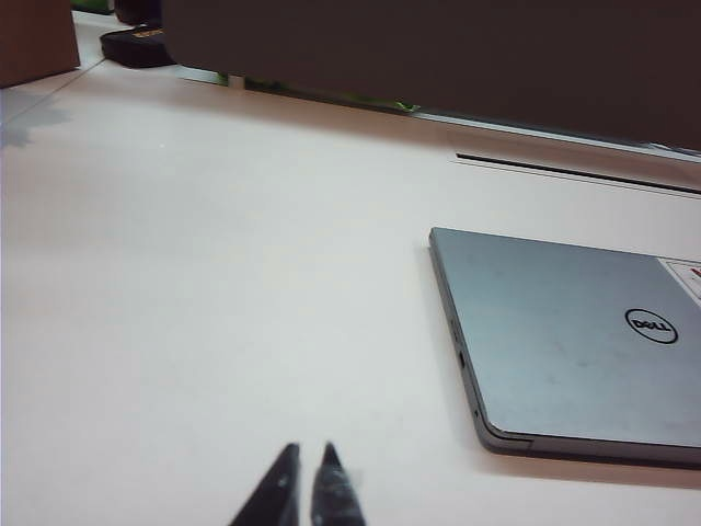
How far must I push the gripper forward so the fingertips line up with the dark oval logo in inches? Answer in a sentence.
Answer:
Ignoring sideways offset, the dark oval logo is ahead of the fingertips along the gripper's axis by 10.1 inches.
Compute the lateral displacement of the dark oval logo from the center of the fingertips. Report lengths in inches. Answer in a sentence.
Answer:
Lining my fingers up with the dark oval logo takes a sideways move of 9.3 inches to the right.
